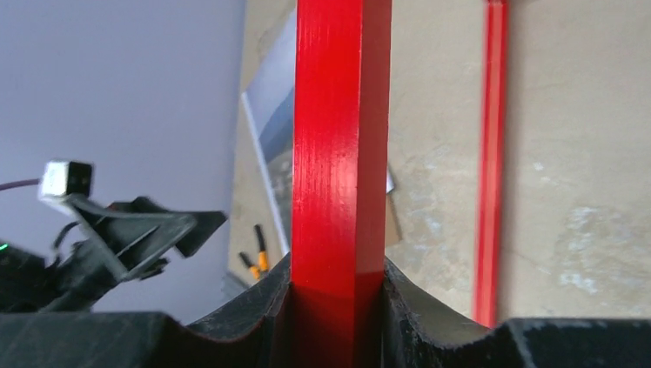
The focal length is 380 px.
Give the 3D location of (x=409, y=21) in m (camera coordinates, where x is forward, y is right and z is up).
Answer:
(0.478, 0.107, 0.206)

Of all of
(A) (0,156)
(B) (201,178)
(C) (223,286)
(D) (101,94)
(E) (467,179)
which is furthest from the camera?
(C) (223,286)

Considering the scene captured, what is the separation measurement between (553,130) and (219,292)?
82.3cm

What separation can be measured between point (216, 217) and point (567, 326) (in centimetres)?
47.3

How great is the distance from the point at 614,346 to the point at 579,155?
1.169 ft

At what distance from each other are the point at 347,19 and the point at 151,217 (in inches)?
13.51

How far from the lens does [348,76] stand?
0.10 meters

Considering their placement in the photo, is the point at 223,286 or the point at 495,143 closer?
the point at 495,143

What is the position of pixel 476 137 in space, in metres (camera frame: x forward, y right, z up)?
(0.402, 0.164, 0.051)

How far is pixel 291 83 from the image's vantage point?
0.69 metres

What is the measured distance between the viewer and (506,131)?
37.5 cm

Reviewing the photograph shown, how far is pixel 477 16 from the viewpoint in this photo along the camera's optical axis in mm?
402

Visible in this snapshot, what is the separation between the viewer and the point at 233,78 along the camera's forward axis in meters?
0.87

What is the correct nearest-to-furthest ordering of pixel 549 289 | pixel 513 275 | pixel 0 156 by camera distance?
pixel 549 289 < pixel 513 275 < pixel 0 156

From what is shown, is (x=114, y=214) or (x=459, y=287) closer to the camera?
(x=114, y=214)

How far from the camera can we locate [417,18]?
1.534 feet

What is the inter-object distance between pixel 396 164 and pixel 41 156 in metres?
0.62

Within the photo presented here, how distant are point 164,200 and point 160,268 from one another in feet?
1.37

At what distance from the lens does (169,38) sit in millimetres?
783

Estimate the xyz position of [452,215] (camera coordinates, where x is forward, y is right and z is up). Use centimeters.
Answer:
(42.5, 14.5, -3.6)

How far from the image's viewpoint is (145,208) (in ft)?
1.57

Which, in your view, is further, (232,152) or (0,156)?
(232,152)

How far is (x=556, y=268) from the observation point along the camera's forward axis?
336mm
